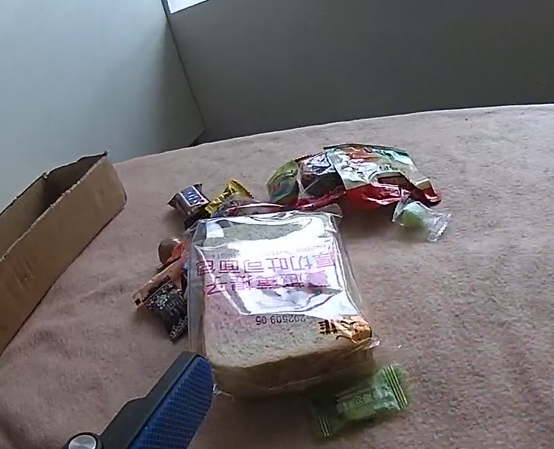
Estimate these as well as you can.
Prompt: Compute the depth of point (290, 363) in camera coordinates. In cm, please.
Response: Roughly 17.5cm

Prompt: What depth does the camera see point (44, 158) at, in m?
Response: Roughly 0.608m

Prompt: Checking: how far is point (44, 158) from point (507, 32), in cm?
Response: Roughly 87.3cm

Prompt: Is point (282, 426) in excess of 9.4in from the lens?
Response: Nope

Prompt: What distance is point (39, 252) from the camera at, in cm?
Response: Roughly 36.1cm

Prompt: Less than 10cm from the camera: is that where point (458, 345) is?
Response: Nope

